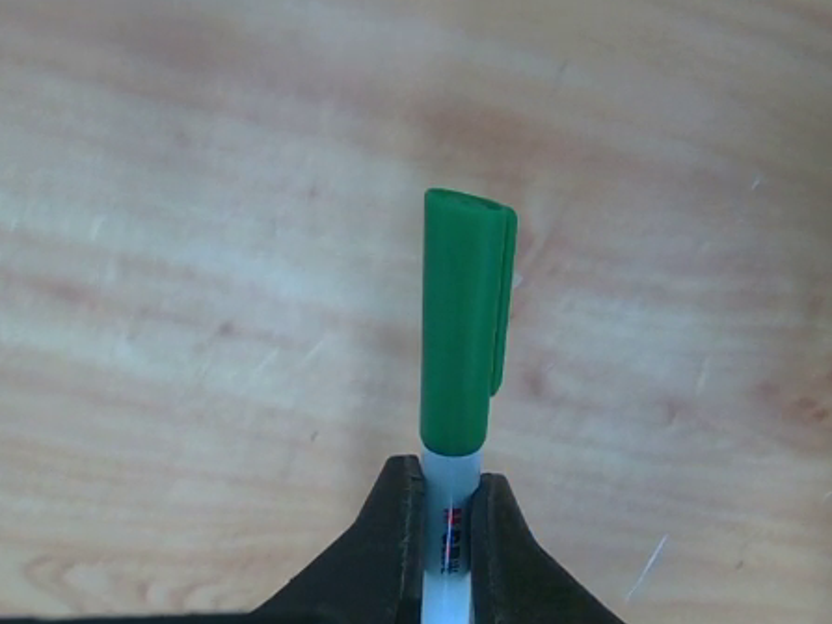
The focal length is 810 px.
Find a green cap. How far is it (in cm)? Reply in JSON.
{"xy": [469, 224], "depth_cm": 10.6}
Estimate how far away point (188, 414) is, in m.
0.201
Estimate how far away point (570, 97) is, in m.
0.176
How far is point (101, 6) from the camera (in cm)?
16.5
